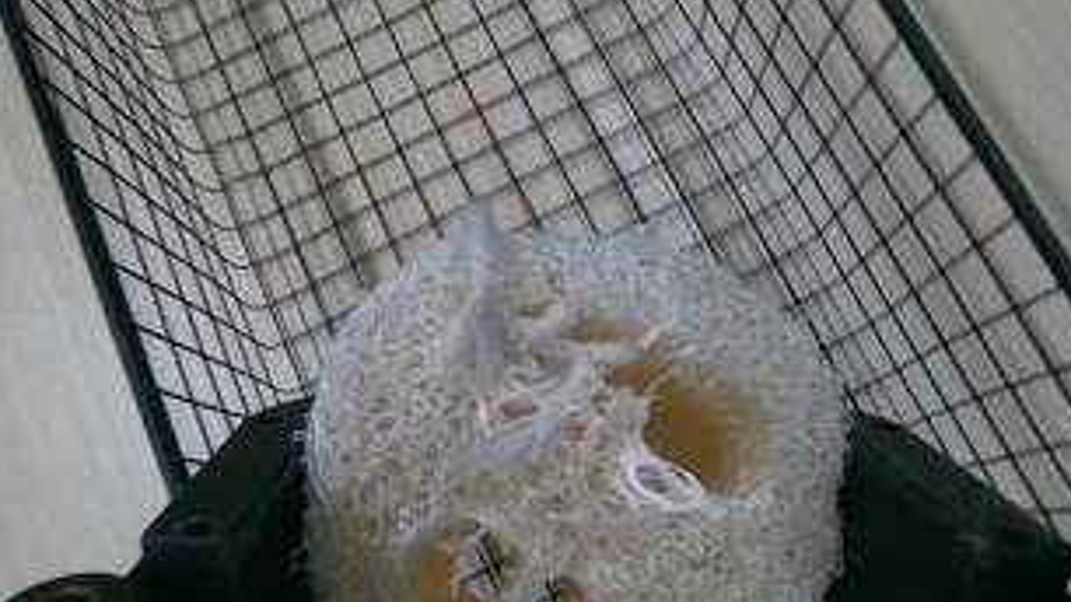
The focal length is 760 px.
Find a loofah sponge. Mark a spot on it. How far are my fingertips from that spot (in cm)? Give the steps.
Where the fingertips would meet: at (548, 436), depth ~ 11.2 cm
Loofah sponge: at (575, 449), depth ~ 7.6 cm
Ahead = object depth - fingertip depth = 7.6 - 11.2 = -3.6 cm
Right of the fingertips ~ 0.0 cm
Down from the fingertips ~ -0.1 cm
Total distance = sqrt(ahead**2 + right**2 + down**2) = sqrt((-3.6)**2 + 0.0**2 + (-0.1)**2) = 3.6 cm
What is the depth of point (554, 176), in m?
0.21
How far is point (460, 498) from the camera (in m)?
0.08
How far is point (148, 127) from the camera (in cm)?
23.1
